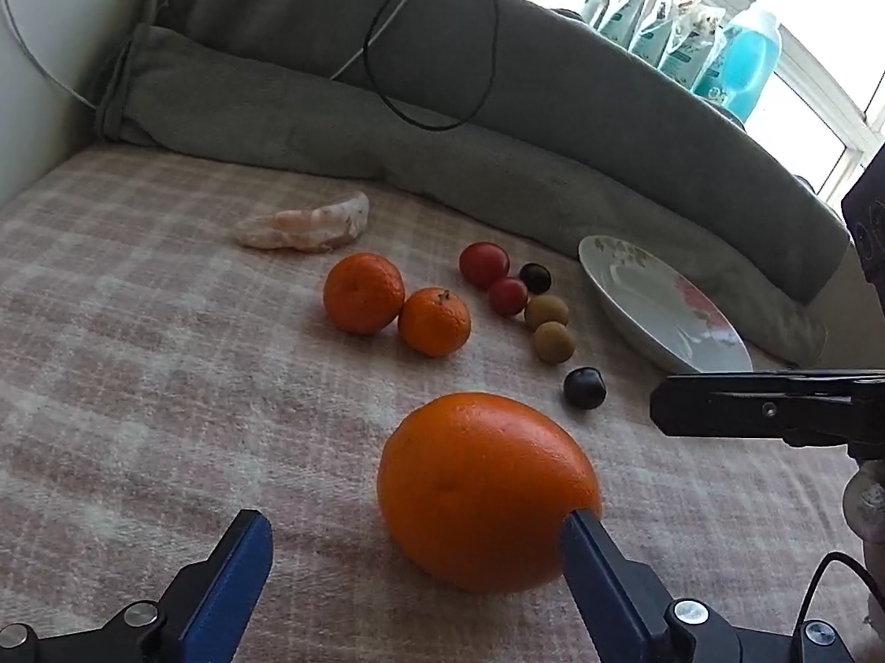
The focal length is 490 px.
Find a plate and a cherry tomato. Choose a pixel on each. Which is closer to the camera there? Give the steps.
Plate: pixel (655, 307), depth ≈ 40.0 cm
Cherry tomato: pixel (485, 261), depth ≈ 31.0 cm
Depths: 31.0 < 40.0
Closer to the camera: cherry tomato
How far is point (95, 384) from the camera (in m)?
0.173
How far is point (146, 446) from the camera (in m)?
0.165
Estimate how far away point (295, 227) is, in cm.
27.3
